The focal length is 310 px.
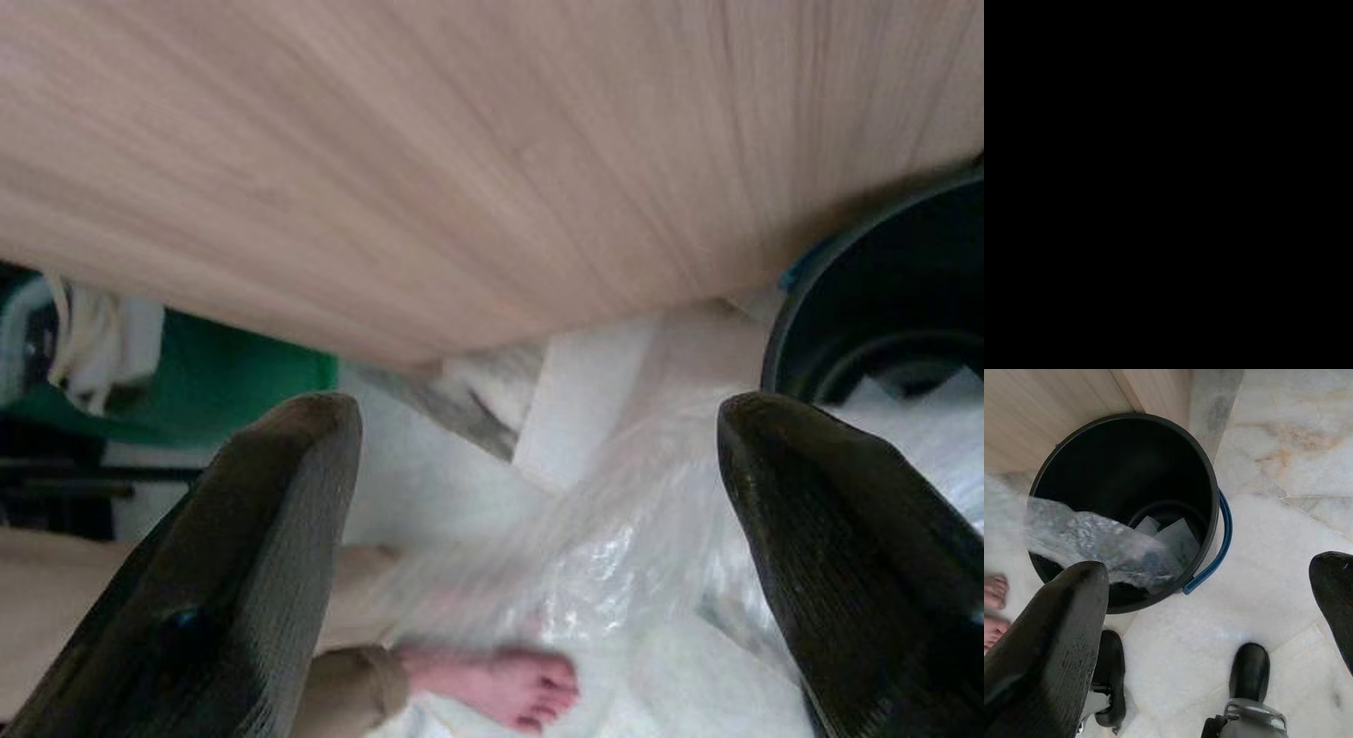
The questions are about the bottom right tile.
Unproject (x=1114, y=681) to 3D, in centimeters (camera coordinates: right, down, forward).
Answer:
(-10.8, 25.4, 62.6)

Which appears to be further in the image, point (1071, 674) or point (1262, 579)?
point (1262, 579)

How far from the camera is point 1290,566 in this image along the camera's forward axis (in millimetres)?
619

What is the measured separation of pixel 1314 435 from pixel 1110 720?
2.332ft

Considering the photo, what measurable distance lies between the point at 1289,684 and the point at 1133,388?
584 millimetres

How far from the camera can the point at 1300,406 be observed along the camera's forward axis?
64.3 centimetres

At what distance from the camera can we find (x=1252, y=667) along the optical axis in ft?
1.914

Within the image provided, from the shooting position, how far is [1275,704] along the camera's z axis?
604 millimetres

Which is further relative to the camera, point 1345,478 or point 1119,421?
point 1345,478

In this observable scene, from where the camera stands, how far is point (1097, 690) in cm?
60.7

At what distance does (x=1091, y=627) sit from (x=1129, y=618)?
624 millimetres

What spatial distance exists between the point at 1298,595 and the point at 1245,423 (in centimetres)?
38.5

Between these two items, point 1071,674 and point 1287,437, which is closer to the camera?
point 1071,674

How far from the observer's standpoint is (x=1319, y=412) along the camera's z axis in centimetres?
63.4

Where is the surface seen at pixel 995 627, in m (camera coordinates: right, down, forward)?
(-0.424, 0.181, 0.776)

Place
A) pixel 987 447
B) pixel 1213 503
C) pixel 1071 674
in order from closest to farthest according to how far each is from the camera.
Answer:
pixel 1071 674, pixel 1213 503, pixel 987 447

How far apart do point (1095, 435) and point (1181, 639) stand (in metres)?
0.429

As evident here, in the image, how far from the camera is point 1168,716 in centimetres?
65.4

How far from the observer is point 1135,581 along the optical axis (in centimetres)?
52.9

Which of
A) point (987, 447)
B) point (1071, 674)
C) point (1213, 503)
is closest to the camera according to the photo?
point (1071, 674)

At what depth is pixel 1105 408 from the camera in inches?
16.79

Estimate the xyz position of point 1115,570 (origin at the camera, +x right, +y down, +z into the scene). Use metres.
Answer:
(-0.087, 0.026, 0.509)
